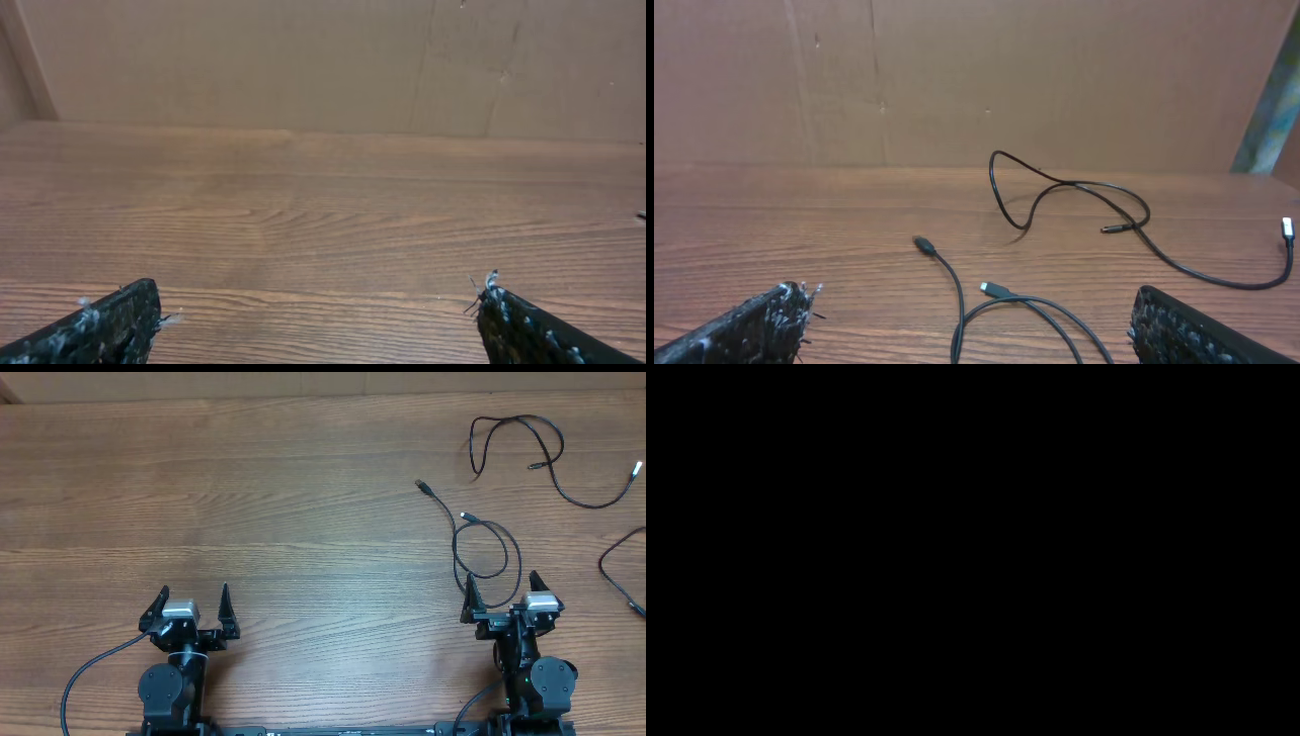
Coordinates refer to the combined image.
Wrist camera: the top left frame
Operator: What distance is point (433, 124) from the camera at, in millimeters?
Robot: 620 mm
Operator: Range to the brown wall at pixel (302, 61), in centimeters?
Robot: 56.3 cm
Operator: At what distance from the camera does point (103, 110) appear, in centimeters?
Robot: 61.1 cm
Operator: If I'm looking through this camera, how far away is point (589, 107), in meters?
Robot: 0.600 m
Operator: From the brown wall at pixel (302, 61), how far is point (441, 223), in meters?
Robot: 0.356 m
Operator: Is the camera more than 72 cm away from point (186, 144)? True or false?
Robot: False
